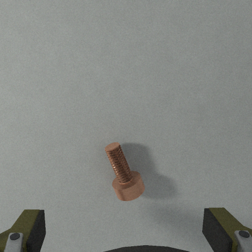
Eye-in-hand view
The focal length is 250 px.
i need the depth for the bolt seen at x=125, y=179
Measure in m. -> About 0.185 m.
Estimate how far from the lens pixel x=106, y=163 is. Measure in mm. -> I'd say 197 mm.
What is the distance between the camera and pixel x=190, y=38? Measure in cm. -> Pixel x=190, y=38 sits about 17.8 cm away.
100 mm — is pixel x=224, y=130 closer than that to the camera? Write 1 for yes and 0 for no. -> 0
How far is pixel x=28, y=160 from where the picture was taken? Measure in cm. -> It's about 18.6 cm away.
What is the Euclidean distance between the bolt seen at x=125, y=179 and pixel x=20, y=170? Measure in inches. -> Straight line: 3.2 in.
